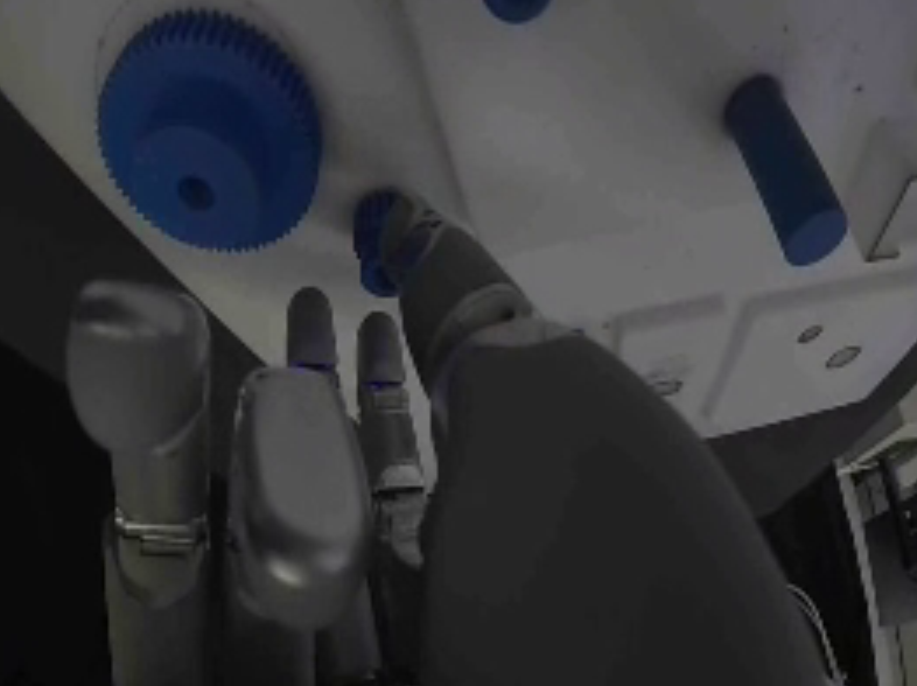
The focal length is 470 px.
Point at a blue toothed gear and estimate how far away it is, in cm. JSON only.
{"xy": [211, 127], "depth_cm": 9.1}
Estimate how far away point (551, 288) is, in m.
0.18
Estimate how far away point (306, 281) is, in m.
0.17
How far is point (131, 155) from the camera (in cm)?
9.7
